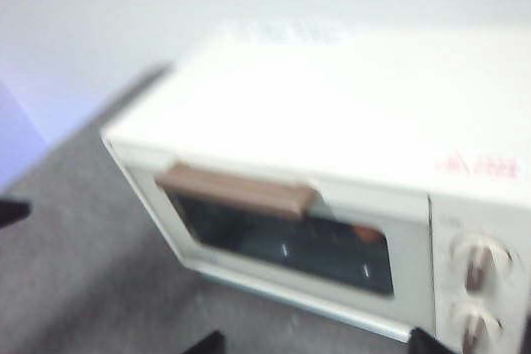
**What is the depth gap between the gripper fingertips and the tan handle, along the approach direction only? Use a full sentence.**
Only counting the approach direction, the tan handle is forward of the fingertip plane by 19.6 cm.

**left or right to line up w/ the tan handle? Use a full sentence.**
To line up with the tan handle, the gripper must shift left.

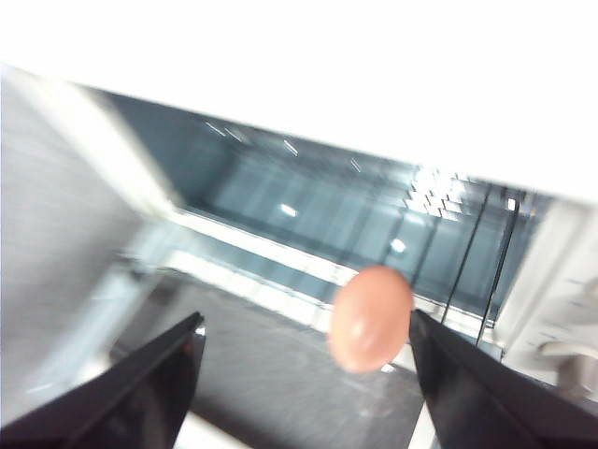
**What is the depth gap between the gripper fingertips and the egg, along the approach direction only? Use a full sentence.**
Only counting the approach direction, the egg is forward of the fingertip plane by 11.4 cm.

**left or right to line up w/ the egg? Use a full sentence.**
To line up with the egg, the gripper must shift right.

